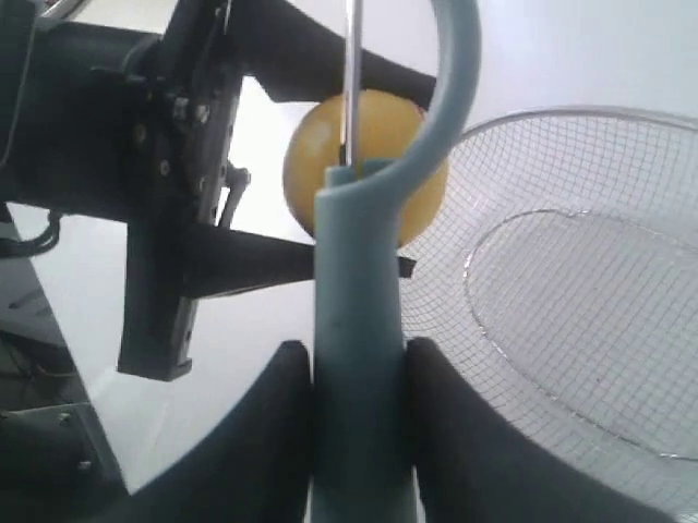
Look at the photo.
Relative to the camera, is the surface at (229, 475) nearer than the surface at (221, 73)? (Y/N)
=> Y
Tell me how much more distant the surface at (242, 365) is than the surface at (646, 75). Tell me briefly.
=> 2.8 inches, approximately.
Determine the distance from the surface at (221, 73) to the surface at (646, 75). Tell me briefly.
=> About 14.3 inches, straight-line.
